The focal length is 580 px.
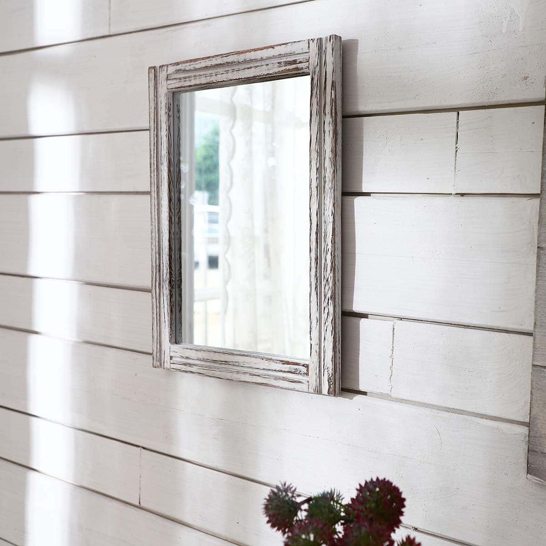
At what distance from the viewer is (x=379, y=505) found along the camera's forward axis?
0.62 meters

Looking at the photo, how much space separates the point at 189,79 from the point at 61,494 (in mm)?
913

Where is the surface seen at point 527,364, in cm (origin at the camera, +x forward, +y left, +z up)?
(77, -34, -12)

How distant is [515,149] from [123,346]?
80cm

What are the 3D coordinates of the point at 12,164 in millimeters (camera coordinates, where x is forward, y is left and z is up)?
(1302, 586, 244)

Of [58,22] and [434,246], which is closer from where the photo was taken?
[434,246]

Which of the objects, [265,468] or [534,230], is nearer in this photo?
[534,230]

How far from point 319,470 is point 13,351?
2.57 ft

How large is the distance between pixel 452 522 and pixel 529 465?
0.15 metres

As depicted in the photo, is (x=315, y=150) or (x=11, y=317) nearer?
(x=315, y=150)

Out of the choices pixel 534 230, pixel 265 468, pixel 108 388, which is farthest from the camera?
pixel 108 388

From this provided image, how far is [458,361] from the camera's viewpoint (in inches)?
32.2

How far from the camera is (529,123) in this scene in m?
0.75

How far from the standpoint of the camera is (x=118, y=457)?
1.18 meters

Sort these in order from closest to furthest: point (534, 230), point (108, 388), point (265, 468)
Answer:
point (534, 230) → point (265, 468) → point (108, 388)

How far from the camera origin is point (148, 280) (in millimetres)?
1114

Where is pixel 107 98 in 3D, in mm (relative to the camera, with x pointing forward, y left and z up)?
(1144, 327, 345)

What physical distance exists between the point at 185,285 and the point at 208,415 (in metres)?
0.24

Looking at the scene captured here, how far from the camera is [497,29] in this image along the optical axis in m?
0.76

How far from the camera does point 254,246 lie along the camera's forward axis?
5.01 ft

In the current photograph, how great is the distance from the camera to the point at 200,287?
3.88ft

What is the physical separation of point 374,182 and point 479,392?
0.34m

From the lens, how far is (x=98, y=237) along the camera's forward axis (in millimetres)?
1176
